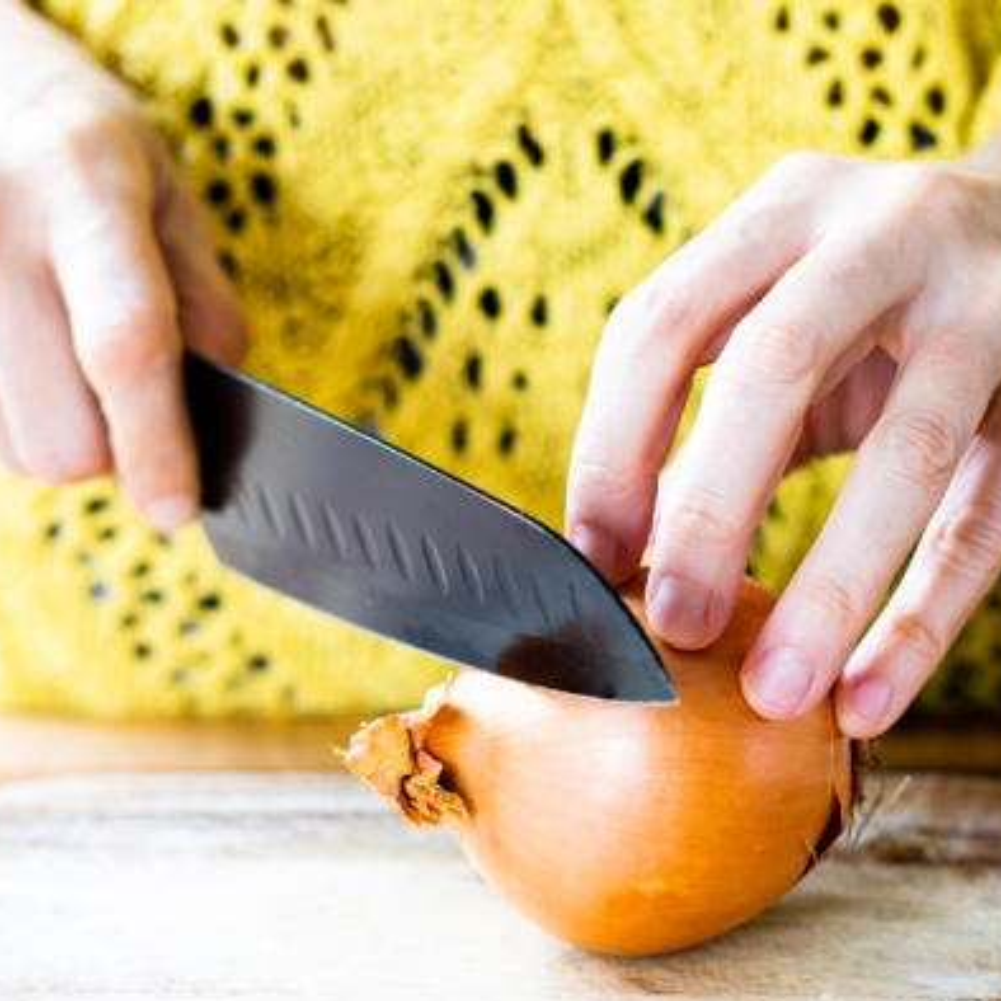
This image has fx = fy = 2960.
### Determine whether the chef's knife at (x=402, y=547) is narrower than 6 cm.
A) No
B) Yes
B

### Determine whether the onion at (x=621, y=793) is narrower than 17 cm.
A) Yes
B) No
A

### Estimate the true distance between the chef's knife at (x=402, y=547) and the onion at (x=621, y=793).
A) 12 cm
B) 7 cm
B

